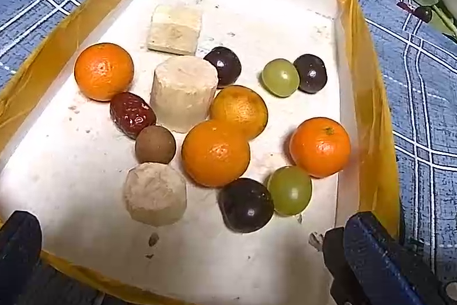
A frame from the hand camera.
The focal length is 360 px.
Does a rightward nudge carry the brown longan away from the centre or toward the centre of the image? Toward the centre.
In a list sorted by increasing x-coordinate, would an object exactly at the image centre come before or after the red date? After.
